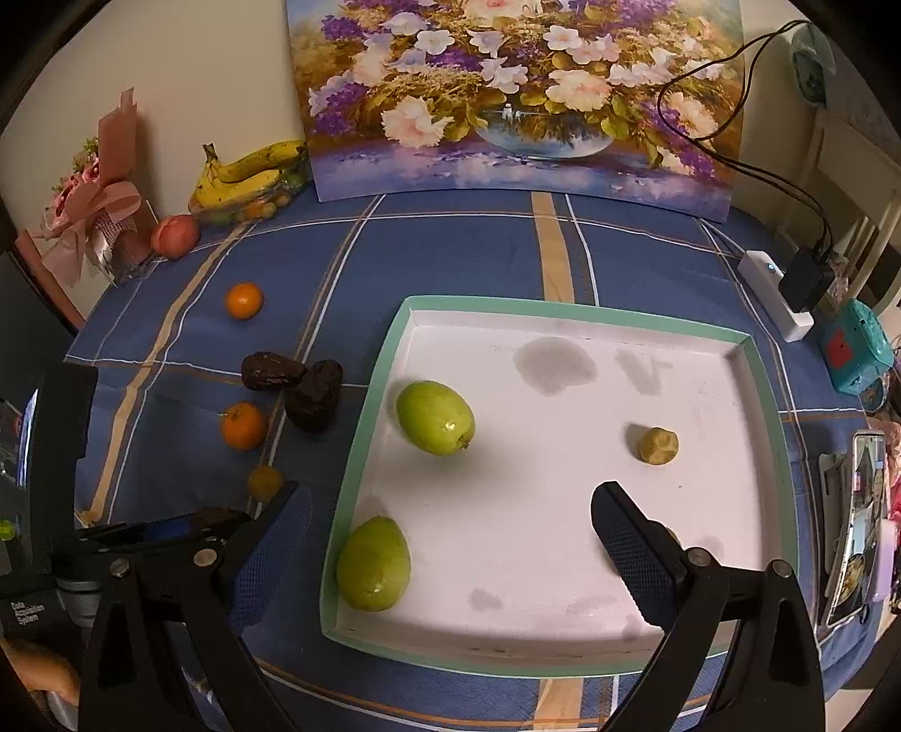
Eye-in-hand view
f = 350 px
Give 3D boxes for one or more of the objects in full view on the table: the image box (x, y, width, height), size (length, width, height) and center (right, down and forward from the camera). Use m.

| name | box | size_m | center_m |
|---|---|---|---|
| small orange fruit | [221, 402, 46, 49] | [0.032, 0.028, 0.027] | [-0.147, 0.044, 0.215] |
| dried red date | [285, 360, 58, 74] | [0.053, 0.031, 0.027] | [-0.090, 0.019, 0.225] |

